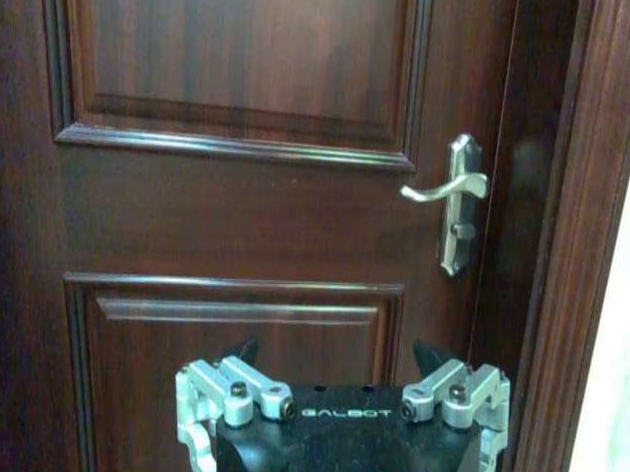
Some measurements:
Q1. between pixel (544, 369) and pixel (475, 138) which is further from camera
A1. pixel (475, 138)

Q2. Range to pixel (356, 37) (metres)?
A2. 0.426 meters

Q3. What is the distance between the camera and pixel (251, 239) (metres)?
A3. 0.455 meters

Q4. How far into the scene is pixel (595, 430), counting from the camera (metres)?
A4. 0.445 meters

Q5. Depth to pixel (137, 61), please. In metres, please.
A5. 0.402 meters

Q6. What distance is there between pixel (544, 369) and pixel (16, 406) (metres)?
A6. 0.700 meters

Q7. Depth estimate for pixel (16, 406), please. In metres, please.
A7. 0.459 meters

